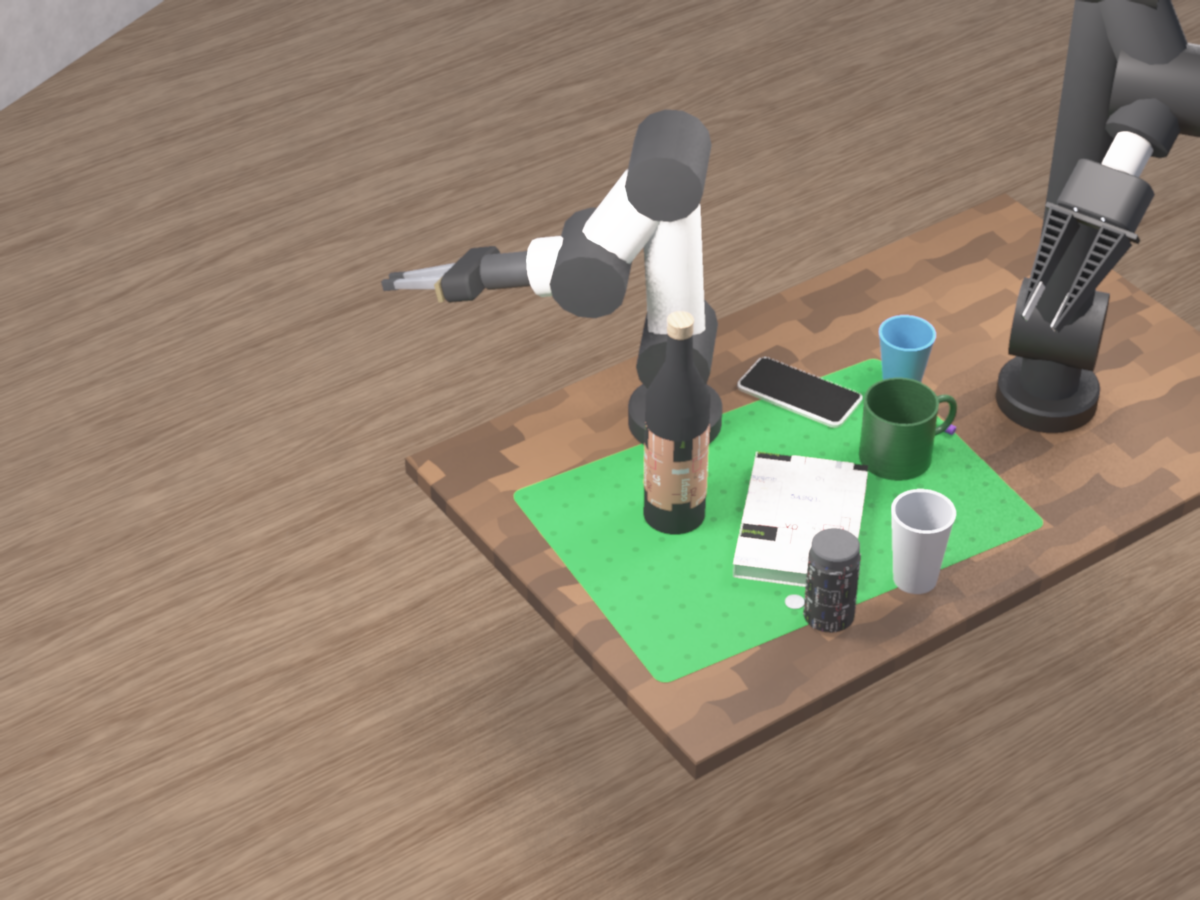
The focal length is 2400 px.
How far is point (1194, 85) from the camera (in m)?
2.591
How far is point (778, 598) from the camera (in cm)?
281.5
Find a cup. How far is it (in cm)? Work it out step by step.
Pixel: (905, 347)
Endpoints: (880, 345), (930, 350)
Size in the image = √((930 − 880)² + (350 − 345)²) = 50 px
Real size ≈ 6.4 cm
Depth = focal length × real size / size in the image = 2400 × 6.4 / 50 = 307.2 cm
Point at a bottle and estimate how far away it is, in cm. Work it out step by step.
Pixel: (676, 437)
Endpoints: (645, 422), (709, 423)
Size in the image = √((709 − 645)² + (423 − 422)²) = 64 px
Real size ≈ 7.6 cm
Depth = focal length × real size / size in the image = 2400 × 7.6 / 64 = 285.0 cm
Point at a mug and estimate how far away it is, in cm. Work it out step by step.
Pixel: (901, 428)
Endpoints: (878, 476), (920, 382)
Size in the image = √((920 − 878)² + (476 − 382)²) = 103 px
Real size ≈ 12.9 cm
Depth = focal length × real size / size in the image = 2400 × 12.9 / 103 = 300.6 cm
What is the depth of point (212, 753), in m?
3.545
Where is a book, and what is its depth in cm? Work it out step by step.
Pixel: (794, 513)
Endpoints: (744, 512), (858, 530)
Size in the image = √((858 − 744)² + (530 − 512)²) = 115 px
Real size ≈ 13.8 cm
Depth = focal length × real size / size in the image = 2400 × 13.8 / 115 = 288.0 cm
